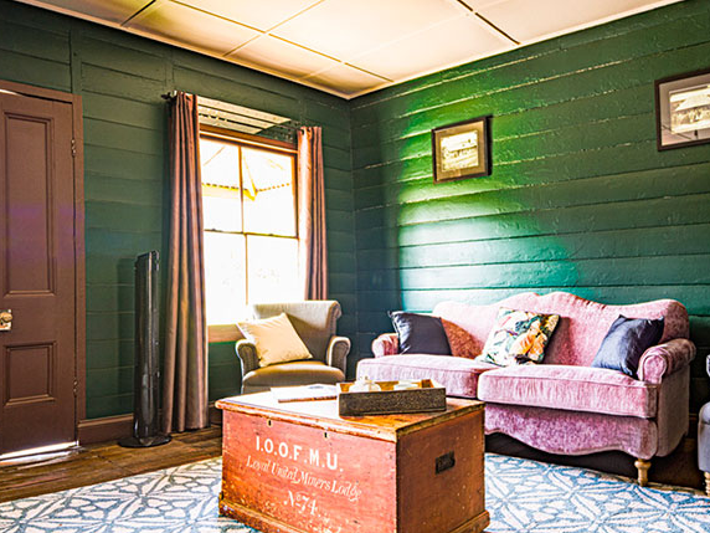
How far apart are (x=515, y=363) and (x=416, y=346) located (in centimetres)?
76

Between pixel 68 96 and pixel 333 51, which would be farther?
pixel 333 51

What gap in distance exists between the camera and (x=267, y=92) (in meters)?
5.29

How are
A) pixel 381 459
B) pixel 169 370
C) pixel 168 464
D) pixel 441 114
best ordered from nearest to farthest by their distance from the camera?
pixel 381 459 < pixel 168 464 < pixel 169 370 < pixel 441 114

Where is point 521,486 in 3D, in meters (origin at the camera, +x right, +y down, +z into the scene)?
(0.85, 1.12, 3.00)

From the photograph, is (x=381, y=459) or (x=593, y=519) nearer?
(x=381, y=459)

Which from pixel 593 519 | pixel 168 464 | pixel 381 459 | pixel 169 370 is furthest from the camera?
pixel 169 370

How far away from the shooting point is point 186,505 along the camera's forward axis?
2.82 m

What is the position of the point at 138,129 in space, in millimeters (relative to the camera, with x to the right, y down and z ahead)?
(-1596, -1007, 4436)

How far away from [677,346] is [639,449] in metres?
0.66

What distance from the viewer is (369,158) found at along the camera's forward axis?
19.1 feet

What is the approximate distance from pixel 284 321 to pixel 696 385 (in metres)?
2.91

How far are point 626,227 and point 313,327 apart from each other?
2460 millimetres

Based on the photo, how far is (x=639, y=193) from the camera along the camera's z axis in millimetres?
4046

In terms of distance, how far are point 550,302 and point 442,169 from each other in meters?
1.61

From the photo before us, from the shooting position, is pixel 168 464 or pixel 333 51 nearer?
pixel 168 464

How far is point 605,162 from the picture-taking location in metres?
4.21

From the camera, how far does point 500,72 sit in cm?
478

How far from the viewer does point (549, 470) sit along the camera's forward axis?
3270 mm

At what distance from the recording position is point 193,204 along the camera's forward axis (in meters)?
4.51

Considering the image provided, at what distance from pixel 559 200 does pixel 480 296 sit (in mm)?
986

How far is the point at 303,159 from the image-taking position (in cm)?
546

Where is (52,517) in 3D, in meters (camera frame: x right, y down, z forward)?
(-1.35, 1.12, 2.69)
